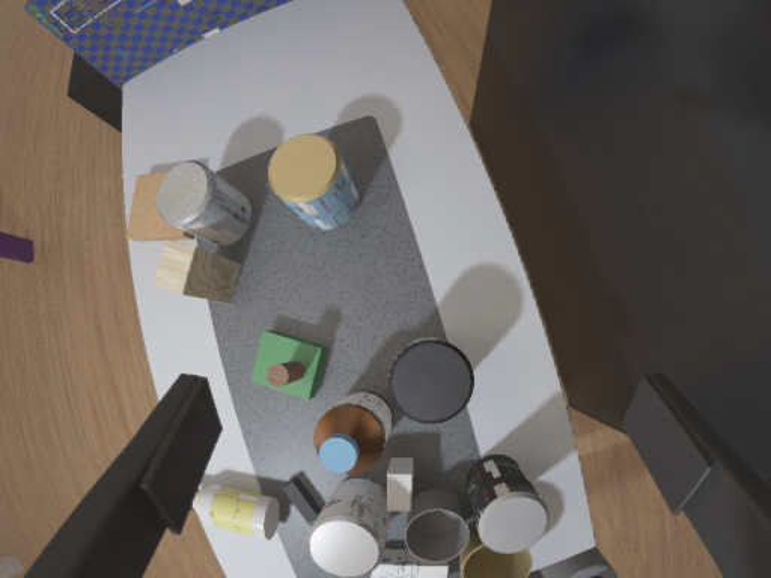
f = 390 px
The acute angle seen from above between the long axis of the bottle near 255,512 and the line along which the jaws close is 2 deg.
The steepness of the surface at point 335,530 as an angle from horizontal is 0 deg.
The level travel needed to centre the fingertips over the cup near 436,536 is 7.8 inches.
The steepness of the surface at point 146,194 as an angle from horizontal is 0 deg.
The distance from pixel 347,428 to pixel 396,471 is 4.1 inches.
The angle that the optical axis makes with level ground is 82 deg.
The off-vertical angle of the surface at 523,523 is 90 deg.
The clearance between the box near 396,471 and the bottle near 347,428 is 0.9 inches.
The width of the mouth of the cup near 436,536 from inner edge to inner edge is 2.6 inches.
